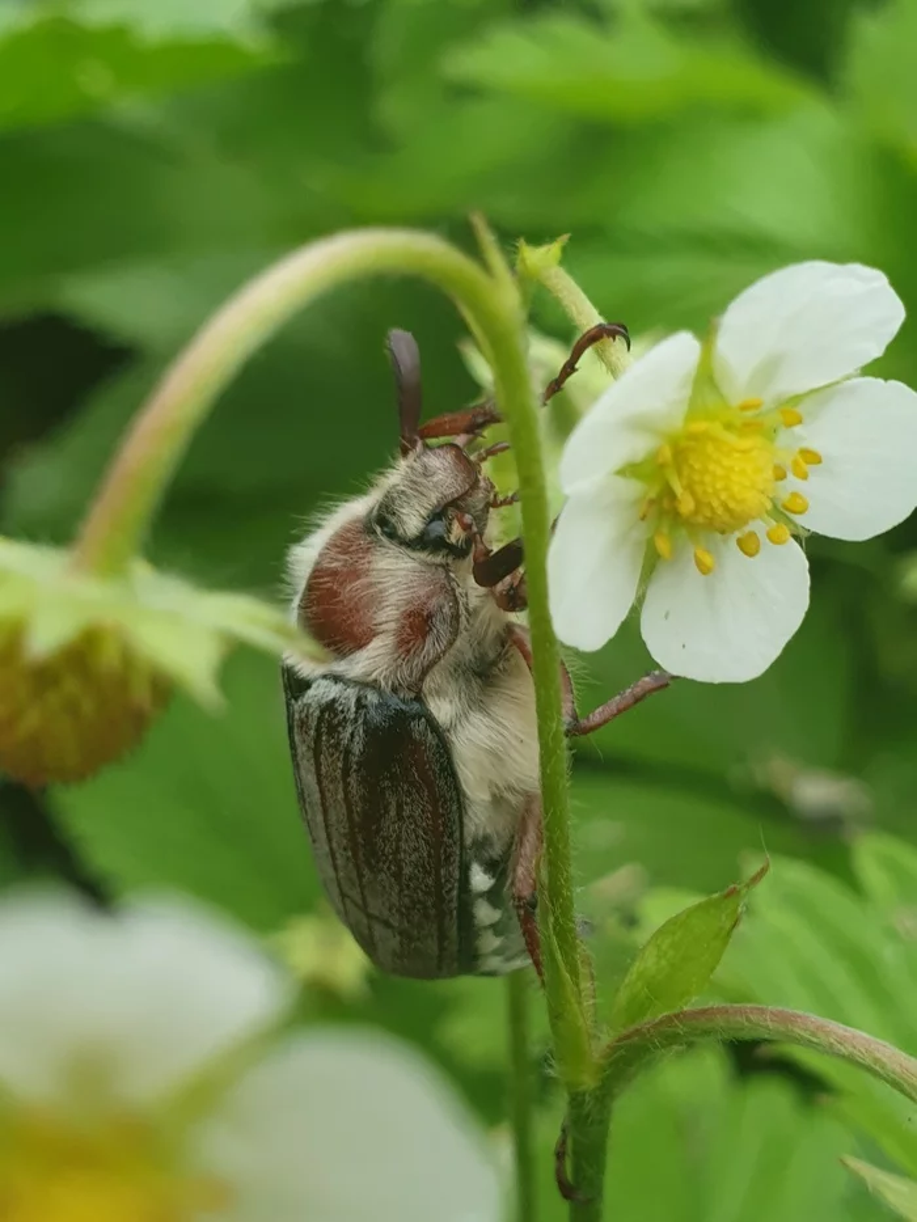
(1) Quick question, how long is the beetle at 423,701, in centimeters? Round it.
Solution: Approximately 3 cm.
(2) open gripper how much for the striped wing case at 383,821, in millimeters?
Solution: Approximately 7 mm.
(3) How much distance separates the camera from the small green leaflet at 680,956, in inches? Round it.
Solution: Approximately 3 in.
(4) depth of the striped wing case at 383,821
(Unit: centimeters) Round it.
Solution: Approximately 10 cm.
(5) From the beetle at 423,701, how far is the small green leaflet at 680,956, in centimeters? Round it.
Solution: Approximately 2 cm.
